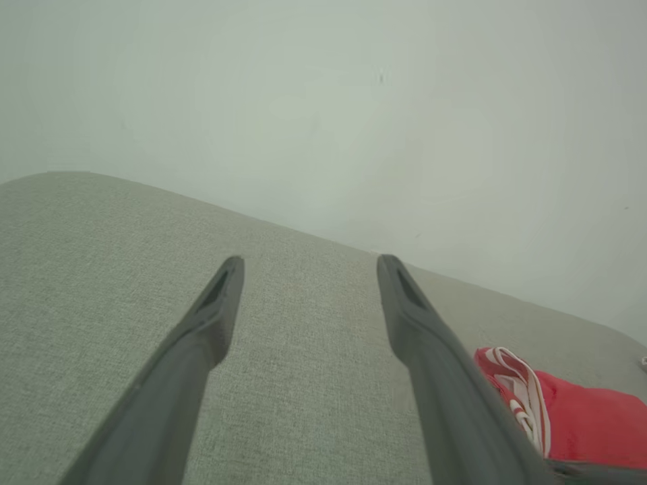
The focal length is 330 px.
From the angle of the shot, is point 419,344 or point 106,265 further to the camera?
point 106,265

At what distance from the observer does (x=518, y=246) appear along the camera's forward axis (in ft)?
2.314

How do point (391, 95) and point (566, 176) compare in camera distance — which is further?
point (566, 176)

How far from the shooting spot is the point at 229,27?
1.704ft

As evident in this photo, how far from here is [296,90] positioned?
56.2 cm

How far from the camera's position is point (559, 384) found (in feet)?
0.963

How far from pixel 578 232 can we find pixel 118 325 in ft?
2.759

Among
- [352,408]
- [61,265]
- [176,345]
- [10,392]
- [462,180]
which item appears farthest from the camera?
[462,180]

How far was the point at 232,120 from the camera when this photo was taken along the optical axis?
0.572 meters

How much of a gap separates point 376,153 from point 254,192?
0.241m

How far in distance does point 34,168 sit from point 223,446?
26.91 inches

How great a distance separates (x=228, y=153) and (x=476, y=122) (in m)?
0.453

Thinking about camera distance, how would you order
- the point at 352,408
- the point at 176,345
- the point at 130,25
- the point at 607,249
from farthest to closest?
the point at 607,249 → the point at 130,25 → the point at 352,408 → the point at 176,345

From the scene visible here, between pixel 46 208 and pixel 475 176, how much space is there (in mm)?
672

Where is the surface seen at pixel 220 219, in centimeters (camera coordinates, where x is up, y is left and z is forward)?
(3.0, 13.6, 42.5)

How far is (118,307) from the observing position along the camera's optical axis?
0.237 m

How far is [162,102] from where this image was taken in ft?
1.814

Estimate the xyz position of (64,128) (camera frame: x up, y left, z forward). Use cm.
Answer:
(20.8, 46.7, 55.6)

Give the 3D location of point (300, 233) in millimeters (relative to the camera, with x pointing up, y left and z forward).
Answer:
(13, 33, 479)

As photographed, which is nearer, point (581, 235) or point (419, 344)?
point (419, 344)

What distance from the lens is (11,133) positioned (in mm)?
551

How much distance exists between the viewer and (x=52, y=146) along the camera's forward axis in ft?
1.857

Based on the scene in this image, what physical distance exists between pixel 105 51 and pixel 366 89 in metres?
0.441
